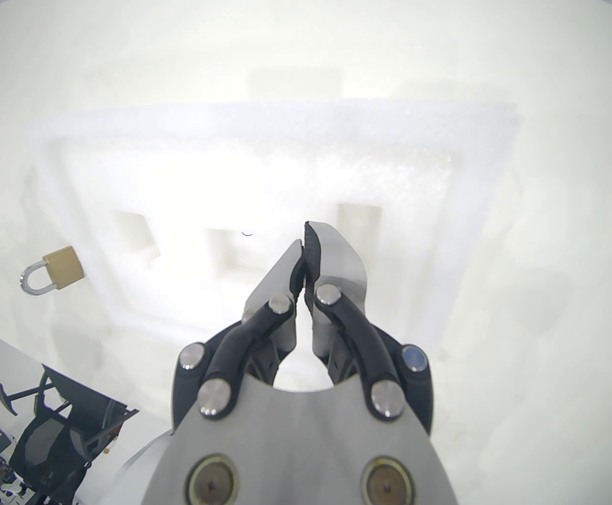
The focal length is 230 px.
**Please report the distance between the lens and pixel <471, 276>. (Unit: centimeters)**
18.2cm

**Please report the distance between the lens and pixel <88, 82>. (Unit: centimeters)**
18.5cm

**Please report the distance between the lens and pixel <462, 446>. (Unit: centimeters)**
25.9cm

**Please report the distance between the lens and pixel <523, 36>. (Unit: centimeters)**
12.0cm

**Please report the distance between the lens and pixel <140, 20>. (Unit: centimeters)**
15.8cm

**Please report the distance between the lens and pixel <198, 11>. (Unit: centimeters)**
15.0cm

